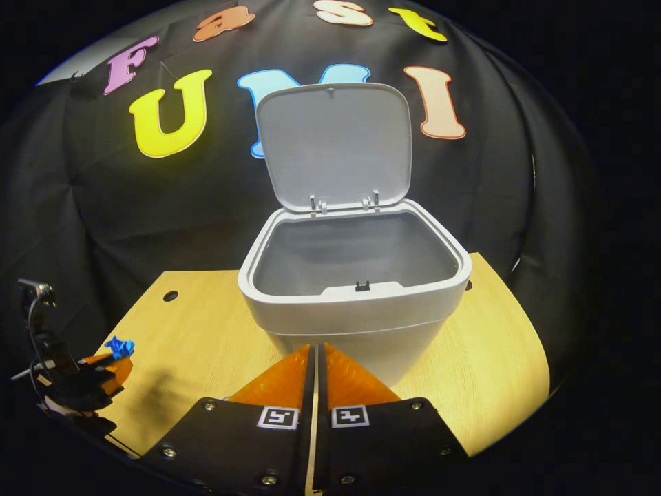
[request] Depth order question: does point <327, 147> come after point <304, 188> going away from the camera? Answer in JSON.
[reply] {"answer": false}
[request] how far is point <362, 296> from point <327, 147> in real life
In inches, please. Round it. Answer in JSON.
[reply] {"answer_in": 8}
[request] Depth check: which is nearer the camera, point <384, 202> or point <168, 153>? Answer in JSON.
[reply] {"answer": "point <384, 202>"}
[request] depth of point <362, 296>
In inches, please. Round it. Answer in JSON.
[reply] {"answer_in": 5}
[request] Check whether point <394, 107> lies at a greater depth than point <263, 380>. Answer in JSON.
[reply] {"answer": true}
